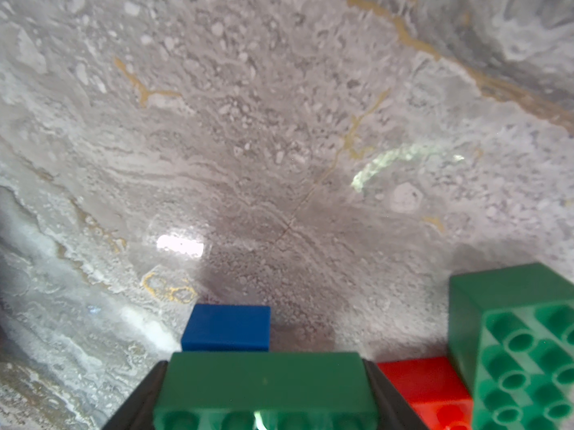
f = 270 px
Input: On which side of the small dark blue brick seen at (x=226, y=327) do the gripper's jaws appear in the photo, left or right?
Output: Right
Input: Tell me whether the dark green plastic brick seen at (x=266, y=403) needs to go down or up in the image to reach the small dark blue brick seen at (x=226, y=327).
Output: Up
